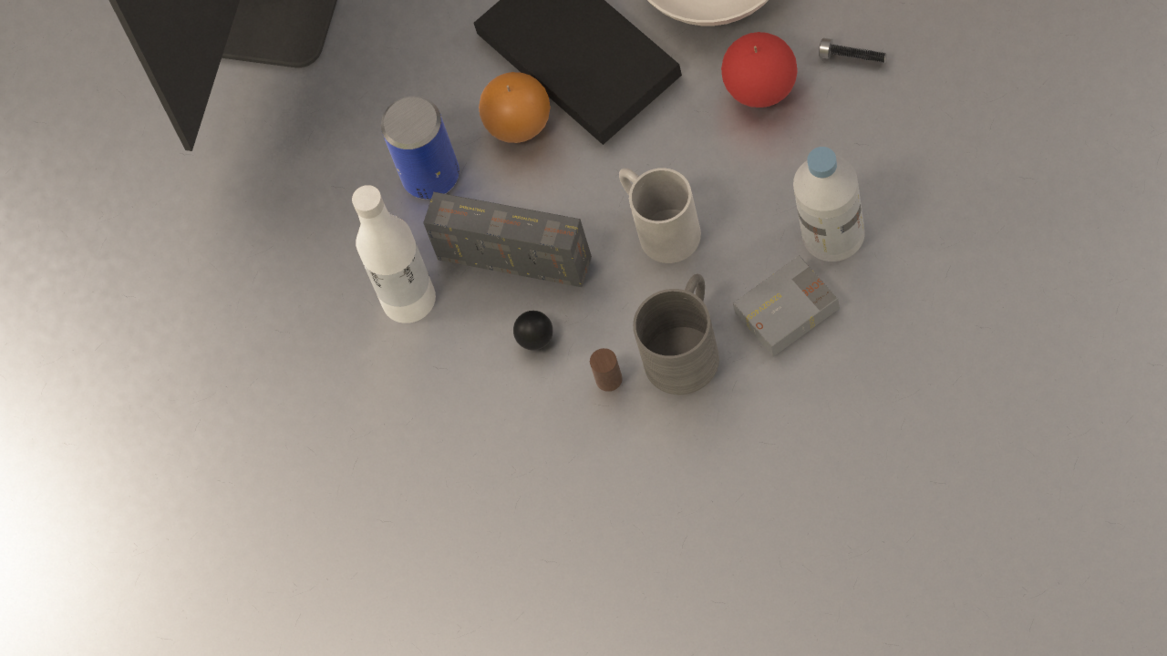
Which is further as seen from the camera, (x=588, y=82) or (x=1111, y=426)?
(x=588, y=82)

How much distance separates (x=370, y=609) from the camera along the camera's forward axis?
135.80 inches

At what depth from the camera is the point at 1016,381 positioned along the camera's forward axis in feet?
11.352

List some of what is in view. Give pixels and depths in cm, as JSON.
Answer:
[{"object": "cylinder", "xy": [605, 369], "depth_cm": 348.2}, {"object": "box", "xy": [582, 58], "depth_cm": 367.9}]

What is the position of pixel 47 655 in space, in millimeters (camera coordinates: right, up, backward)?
(-563, -344, -3479)

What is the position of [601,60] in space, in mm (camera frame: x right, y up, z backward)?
(20, 297, -3674)

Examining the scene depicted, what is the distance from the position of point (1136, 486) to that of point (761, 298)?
1.452ft

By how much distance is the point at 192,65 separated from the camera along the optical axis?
3594 mm

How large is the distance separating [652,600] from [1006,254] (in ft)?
1.759

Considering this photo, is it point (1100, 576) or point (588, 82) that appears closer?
point (1100, 576)

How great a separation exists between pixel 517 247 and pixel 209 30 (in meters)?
0.426

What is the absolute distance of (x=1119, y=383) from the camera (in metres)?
3.443

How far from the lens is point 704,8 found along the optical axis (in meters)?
3.710

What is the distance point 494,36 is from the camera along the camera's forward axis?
3.708 m

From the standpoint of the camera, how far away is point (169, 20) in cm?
350.5

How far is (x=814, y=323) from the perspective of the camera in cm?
351.5

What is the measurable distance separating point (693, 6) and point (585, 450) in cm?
54.9
